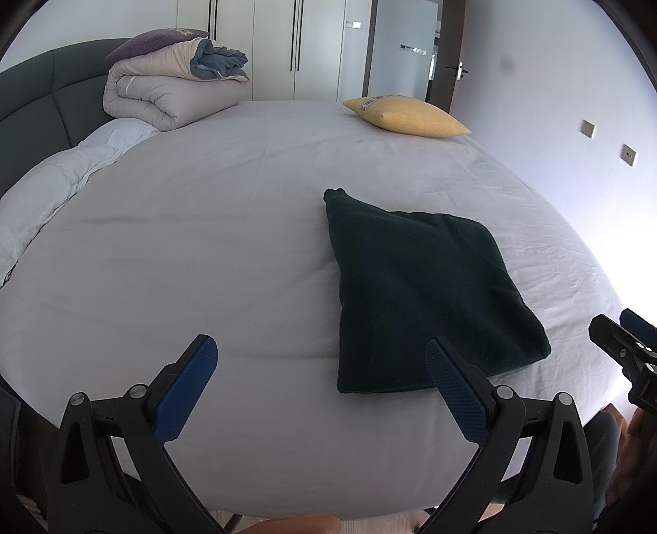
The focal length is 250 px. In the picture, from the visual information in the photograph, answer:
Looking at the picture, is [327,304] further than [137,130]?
No

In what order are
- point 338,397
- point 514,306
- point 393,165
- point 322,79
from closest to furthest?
point 338,397
point 514,306
point 393,165
point 322,79

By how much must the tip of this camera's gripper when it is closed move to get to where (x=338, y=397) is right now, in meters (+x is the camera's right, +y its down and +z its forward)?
(0.015, 0.088, 0.088)

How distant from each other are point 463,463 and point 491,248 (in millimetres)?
335

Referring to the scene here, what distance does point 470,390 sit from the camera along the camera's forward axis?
0.232 ft

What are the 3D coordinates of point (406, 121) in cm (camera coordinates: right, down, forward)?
(30.0, -52.8, 78.0)

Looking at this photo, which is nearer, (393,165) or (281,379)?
(281,379)

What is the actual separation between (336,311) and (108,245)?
415 mm

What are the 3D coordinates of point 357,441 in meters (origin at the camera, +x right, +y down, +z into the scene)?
(0.030, 0.156, 0.188)

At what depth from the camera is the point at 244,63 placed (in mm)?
1019

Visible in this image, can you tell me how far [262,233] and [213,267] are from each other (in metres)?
0.094

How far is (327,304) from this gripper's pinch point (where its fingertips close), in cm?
16.6

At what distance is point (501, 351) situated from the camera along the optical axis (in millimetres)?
232

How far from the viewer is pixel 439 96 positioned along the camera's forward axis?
2.208 meters

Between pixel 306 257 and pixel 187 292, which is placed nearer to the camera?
pixel 187 292

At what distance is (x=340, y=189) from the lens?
47.3 centimetres

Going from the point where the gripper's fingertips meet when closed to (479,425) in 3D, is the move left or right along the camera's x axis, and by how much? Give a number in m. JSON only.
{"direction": "right", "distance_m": 0.052}

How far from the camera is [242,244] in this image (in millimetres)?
358

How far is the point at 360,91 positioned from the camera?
7.382ft

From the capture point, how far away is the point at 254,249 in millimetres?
352

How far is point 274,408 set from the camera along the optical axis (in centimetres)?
20.6

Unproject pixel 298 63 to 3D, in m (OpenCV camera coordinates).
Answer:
(-0.220, -1.802, 1.707)

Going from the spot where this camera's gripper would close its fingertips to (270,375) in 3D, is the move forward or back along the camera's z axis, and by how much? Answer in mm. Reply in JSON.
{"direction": "forward", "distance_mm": 98}

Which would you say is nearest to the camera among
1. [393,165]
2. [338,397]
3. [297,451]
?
[297,451]

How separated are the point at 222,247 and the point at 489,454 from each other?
1.215 feet

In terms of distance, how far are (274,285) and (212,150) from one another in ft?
1.767

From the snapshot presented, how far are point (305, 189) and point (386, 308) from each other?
310 millimetres
